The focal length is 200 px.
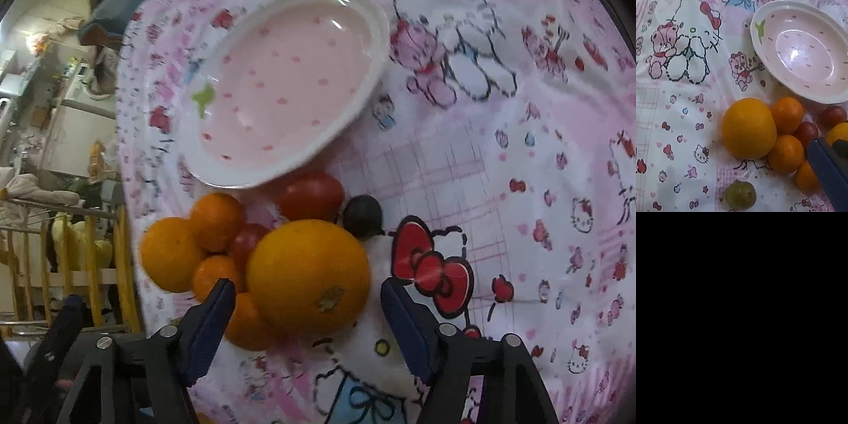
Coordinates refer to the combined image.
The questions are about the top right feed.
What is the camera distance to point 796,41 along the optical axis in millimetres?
314

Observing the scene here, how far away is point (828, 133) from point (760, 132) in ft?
0.41

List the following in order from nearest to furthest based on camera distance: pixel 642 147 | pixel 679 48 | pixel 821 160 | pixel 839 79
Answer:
pixel 821 160 < pixel 642 147 < pixel 679 48 < pixel 839 79

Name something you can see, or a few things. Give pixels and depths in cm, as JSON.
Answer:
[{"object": "small green fruit", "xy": [740, 194], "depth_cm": 17.6}]

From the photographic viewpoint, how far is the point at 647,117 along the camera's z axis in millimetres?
195

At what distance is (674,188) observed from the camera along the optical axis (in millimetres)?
176

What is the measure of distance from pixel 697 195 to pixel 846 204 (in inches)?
5.87

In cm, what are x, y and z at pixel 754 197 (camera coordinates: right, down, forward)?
(1.3, 8.7, 17.8)

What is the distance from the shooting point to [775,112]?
225 millimetres

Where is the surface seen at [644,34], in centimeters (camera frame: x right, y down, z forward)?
(-13.2, -9.5, 23.9)

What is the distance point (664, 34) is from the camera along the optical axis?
23.4 cm

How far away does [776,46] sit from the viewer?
0.979 ft

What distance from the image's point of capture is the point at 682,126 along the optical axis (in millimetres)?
202

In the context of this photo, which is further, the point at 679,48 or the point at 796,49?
the point at 796,49

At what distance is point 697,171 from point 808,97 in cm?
15.4

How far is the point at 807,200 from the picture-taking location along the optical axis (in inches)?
8.25

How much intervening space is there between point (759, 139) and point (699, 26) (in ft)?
0.52

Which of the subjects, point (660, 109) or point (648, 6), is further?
point (648, 6)
